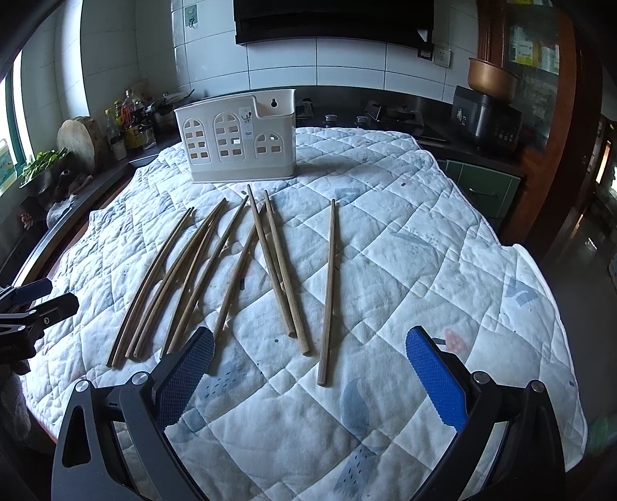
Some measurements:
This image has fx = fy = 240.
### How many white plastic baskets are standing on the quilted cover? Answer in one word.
One

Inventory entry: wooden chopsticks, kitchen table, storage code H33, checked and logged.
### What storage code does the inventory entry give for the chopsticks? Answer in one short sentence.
The storage code given is H33.

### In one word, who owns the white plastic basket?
Unknown

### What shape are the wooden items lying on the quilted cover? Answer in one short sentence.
They are long, thin and straight, like sticks.

### Would you say point [304, 352] or point [300, 301] is farther from the camera? Return JSON.
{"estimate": "point [300, 301]"}

### Which has the lower depth value, the white plastic utensil holder at [236, 141] or point [166, 408]? Return JSON.
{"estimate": "point [166, 408]"}

